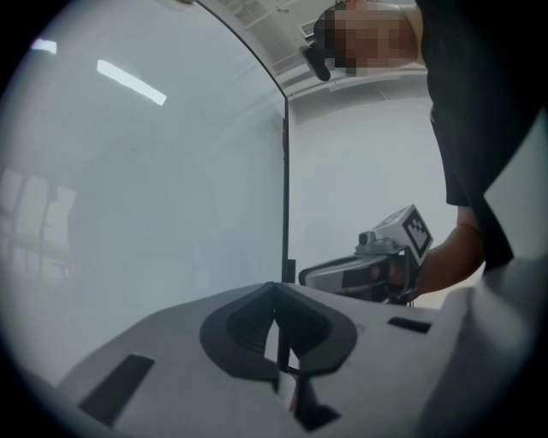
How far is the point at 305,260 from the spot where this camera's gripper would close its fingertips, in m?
0.93

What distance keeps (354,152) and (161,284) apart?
1.35 metres

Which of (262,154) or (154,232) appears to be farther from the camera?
(262,154)

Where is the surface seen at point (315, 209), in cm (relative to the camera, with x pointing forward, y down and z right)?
(102.2, -7.9, 34.4)

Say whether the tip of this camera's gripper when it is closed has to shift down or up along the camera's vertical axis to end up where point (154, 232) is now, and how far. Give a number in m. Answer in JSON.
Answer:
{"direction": "up", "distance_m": 0.040}

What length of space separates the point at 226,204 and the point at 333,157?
1177 millimetres

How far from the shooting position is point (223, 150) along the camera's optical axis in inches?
7.16

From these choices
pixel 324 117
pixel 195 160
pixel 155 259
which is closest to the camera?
pixel 155 259

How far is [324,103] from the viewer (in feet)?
4.04

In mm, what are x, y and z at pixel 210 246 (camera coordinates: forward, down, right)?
(153, 36, -80)

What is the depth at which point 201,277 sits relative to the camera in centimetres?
13.7

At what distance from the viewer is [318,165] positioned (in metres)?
1.09

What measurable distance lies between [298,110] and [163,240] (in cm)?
200.3

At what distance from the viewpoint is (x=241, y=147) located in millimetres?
215

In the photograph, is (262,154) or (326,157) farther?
(326,157)

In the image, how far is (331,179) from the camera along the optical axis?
3.310ft

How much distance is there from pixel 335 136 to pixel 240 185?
1.33 meters

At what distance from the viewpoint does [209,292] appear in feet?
0.47

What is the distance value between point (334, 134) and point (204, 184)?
4.615 feet

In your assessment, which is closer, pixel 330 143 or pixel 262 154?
pixel 262 154

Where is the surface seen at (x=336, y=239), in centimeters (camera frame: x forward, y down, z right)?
(88.9, 15.6, 46.1)

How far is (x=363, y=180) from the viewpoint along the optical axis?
874 mm

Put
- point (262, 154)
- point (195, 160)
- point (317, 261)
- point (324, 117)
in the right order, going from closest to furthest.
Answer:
point (195, 160) < point (262, 154) < point (317, 261) < point (324, 117)

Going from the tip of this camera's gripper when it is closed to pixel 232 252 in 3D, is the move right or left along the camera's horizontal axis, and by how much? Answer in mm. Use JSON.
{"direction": "left", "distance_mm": 68}

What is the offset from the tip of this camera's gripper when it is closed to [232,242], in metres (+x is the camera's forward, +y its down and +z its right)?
(0.074, -0.018, -0.068)

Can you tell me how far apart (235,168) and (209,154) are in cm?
4.9

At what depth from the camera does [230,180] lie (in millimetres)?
191
